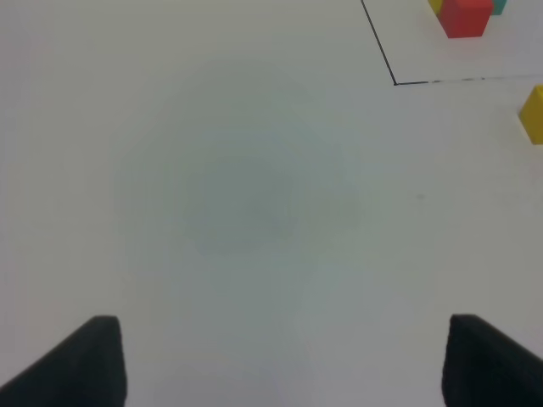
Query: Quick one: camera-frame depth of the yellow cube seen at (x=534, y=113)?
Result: About 49.0 cm.
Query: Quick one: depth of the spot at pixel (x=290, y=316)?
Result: About 37.6 cm.
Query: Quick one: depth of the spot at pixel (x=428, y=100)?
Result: About 52.2 cm.
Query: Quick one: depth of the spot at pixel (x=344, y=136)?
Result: About 48.7 cm.
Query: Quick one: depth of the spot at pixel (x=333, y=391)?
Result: About 34.5 cm.
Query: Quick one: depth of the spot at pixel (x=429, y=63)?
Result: About 56.0 cm.
